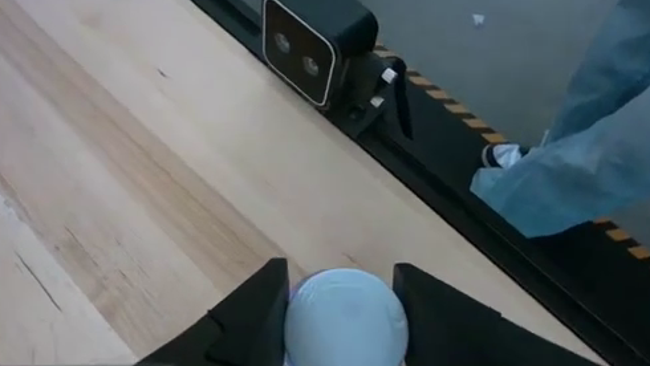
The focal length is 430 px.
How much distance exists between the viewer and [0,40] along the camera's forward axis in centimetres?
22.6

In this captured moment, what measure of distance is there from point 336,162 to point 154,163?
0.295 ft

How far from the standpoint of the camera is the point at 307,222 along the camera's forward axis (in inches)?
8.03

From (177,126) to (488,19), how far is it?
1.183 meters

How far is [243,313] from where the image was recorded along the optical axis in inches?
2.91

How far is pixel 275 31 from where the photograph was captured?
0.639ft

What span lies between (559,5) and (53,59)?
4.338 ft

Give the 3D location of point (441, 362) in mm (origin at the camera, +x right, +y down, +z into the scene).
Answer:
(21, 33, 77)

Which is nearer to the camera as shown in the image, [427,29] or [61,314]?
[61,314]

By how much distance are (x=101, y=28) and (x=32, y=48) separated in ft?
0.123

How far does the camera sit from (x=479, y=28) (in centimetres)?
118.8

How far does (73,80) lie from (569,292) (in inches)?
10.52

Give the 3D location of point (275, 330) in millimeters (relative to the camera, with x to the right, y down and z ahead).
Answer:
(-10, 29, 82)

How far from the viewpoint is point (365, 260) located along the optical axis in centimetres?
20.0

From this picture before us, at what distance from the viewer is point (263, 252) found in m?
0.197

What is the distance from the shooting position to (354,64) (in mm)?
188

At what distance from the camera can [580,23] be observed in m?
1.196

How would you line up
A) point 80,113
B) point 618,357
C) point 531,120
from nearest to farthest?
point 618,357 < point 80,113 < point 531,120

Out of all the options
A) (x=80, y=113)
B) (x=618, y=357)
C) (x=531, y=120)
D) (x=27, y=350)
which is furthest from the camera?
(x=531, y=120)

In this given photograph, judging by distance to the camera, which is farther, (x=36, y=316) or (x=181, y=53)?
(x=181, y=53)

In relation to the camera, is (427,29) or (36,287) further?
(427,29)

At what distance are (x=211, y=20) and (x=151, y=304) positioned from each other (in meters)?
0.158

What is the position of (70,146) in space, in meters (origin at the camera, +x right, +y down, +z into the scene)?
(-0.127, -0.018, 0.207)
